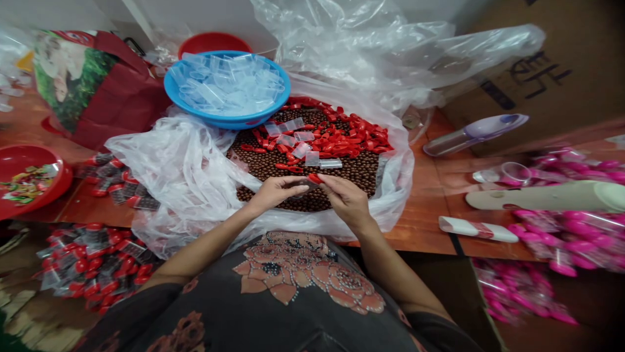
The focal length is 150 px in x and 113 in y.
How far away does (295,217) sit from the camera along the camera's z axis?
1.169 ft

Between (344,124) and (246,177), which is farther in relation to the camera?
(344,124)

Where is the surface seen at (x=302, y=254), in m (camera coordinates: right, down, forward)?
(-0.017, 0.155, 0.237)

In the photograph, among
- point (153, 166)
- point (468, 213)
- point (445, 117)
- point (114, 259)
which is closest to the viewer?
point (153, 166)

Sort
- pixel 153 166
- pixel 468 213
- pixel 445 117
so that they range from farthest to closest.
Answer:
pixel 445 117 → pixel 468 213 → pixel 153 166

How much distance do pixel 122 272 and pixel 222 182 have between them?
45.5 cm

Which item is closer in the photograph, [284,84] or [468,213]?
[284,84]

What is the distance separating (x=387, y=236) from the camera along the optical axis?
1.494 ft

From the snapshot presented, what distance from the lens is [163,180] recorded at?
275 millimetres

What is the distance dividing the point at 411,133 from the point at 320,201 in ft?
1.460

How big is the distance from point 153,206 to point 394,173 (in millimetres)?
633

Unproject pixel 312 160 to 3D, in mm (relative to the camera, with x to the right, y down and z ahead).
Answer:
(-6, -56, 439)

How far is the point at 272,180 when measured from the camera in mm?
281

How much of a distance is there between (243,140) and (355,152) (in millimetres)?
322

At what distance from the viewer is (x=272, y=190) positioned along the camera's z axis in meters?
0.270

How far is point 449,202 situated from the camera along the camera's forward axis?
0.552 metres

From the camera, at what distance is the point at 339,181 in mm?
302

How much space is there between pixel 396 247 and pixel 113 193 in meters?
0.759

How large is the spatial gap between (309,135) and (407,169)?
0.269m

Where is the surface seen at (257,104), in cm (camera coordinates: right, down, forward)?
(-14.9, -25.6, 39.2)

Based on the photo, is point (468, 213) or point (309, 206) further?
point (468, 213)

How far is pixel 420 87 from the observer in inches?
21.71

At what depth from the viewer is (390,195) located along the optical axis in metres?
0.437
